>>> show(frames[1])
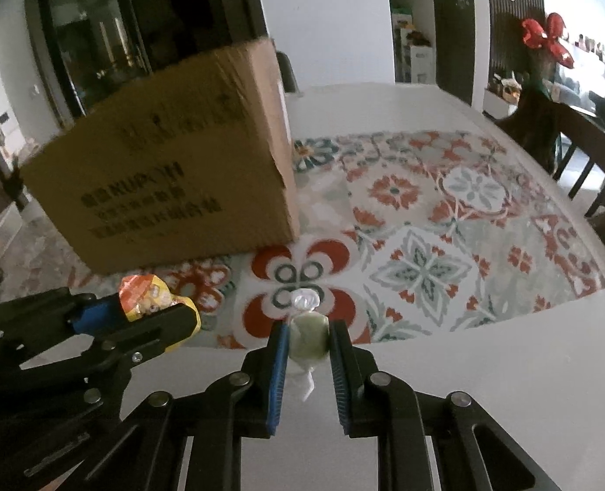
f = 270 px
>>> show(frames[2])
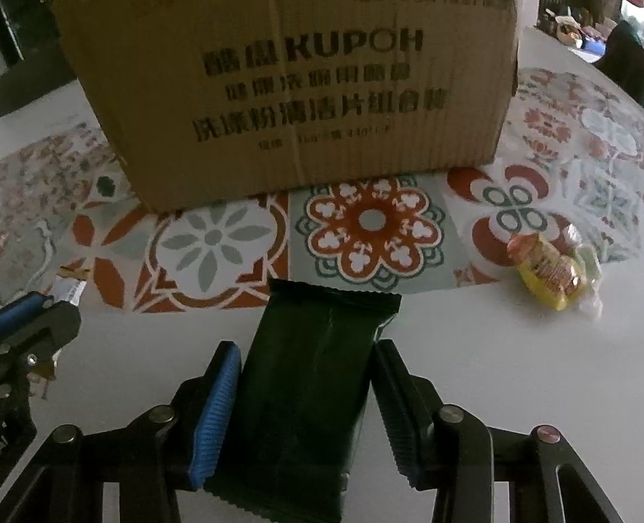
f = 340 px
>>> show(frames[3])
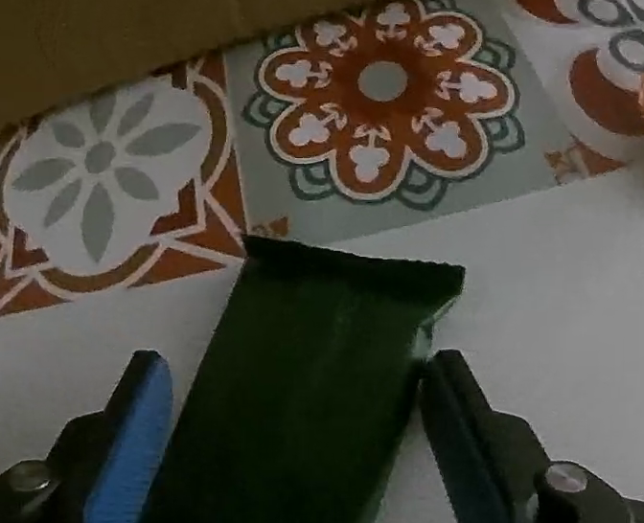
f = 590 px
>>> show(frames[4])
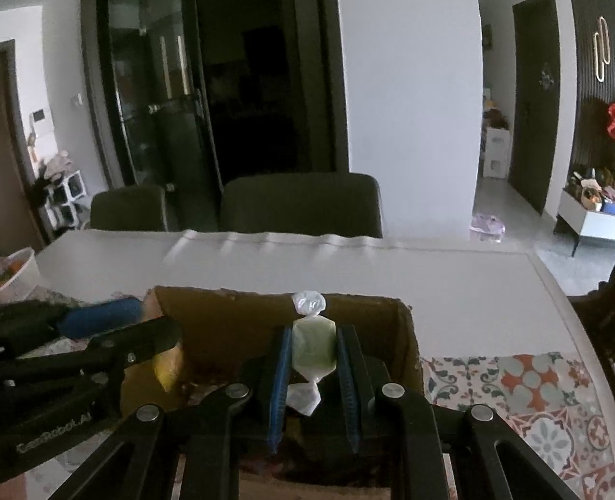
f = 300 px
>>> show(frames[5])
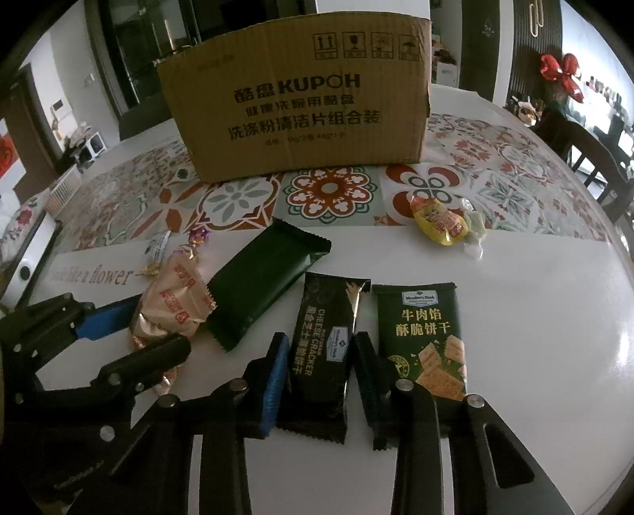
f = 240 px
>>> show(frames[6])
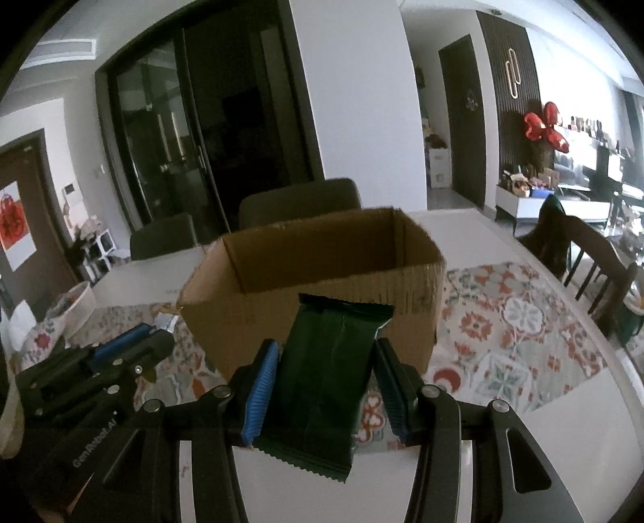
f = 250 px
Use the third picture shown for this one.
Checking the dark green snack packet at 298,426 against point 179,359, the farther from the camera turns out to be point 179,359.
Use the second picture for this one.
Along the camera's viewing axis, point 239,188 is 194 millimetres out.
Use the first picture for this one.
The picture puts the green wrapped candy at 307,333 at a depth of 110 millimetres.
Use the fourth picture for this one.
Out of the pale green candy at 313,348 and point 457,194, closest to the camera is the pale green candy at 313,348.
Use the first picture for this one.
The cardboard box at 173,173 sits 156 millimetres from the camera.
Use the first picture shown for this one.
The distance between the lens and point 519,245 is 175 millimetres.
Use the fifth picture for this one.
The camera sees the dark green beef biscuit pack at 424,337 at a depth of 113 millimetres.
